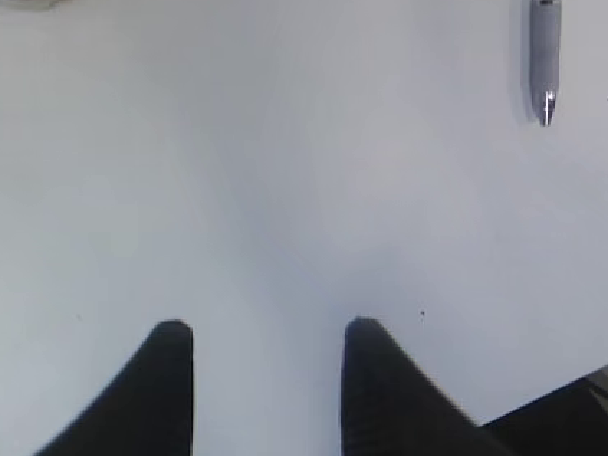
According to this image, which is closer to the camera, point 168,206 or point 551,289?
point 168,206

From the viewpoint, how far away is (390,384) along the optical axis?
9.7 cm

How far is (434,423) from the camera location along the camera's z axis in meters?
0.09

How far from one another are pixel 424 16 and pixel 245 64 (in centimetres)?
8.2

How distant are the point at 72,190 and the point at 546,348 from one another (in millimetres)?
241

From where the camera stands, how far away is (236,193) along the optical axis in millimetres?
305

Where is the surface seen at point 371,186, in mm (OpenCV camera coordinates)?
(30, -19, 321)

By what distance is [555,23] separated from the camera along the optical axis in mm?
315

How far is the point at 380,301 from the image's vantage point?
0.34 meters

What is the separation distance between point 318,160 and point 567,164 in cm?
12.2

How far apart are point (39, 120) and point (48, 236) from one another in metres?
0.05

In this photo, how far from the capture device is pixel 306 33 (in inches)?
11.67

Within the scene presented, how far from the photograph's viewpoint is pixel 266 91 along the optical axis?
29.8 cm

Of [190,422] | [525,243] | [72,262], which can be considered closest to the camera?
[190,422]

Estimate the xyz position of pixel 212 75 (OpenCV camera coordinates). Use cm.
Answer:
(-3.8, -6.4, 29.0)

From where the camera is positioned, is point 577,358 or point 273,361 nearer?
point 273,361

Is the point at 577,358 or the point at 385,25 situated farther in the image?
the point at 577,358

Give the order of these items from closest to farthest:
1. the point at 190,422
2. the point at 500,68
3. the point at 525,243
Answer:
the point at 190,422 → the point at 500,68 → the point at 525,243

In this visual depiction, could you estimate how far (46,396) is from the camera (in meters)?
0.30

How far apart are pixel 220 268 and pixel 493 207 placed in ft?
0.43

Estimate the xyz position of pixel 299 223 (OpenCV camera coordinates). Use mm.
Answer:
(-2, -2, 316)

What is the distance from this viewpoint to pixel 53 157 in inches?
11.08

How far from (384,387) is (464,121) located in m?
0.25
